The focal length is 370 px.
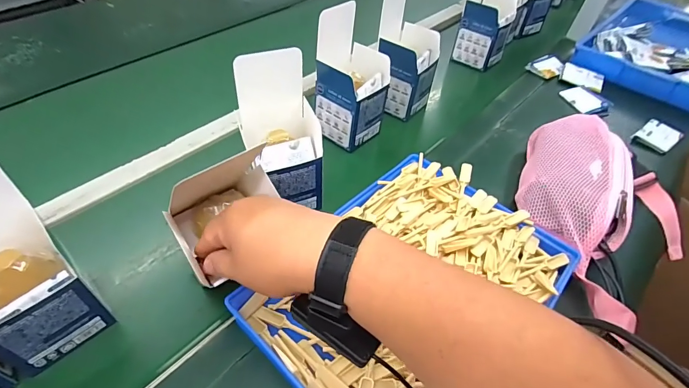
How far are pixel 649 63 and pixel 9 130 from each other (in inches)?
45.67

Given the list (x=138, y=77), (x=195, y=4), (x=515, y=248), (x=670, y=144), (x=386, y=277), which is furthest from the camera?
(x=195, y=4)

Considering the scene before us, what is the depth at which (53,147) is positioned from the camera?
630 mm

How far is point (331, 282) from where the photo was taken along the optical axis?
0.235 m

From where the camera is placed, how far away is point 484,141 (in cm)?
61.6

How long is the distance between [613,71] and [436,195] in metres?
0.544

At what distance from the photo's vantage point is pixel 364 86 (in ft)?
1.779

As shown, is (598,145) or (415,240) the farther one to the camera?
(598,145)

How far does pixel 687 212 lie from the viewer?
727mm

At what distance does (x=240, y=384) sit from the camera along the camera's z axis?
331 mm

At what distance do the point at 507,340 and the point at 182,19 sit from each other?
92.2 centimetres

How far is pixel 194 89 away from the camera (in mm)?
760

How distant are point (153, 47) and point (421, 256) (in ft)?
2.615

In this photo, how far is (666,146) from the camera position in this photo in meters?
0.614

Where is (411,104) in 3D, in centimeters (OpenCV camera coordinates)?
(11.2, -14.9, 63.4)

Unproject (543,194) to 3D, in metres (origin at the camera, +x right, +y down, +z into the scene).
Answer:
(0.242, 0.001, 0.467)

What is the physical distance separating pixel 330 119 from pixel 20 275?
415 millimetres

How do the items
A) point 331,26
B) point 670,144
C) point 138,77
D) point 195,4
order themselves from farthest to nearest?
point 195,4
point 138,77
point 670,144
point 331,26

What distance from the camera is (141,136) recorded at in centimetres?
72.6

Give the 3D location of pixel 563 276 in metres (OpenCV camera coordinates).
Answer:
(0.235, 0.090, 0.410)

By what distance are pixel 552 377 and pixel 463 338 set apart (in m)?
0.047

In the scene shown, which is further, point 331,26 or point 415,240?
point 331,26

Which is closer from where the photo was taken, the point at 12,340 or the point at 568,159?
the point at 12,340
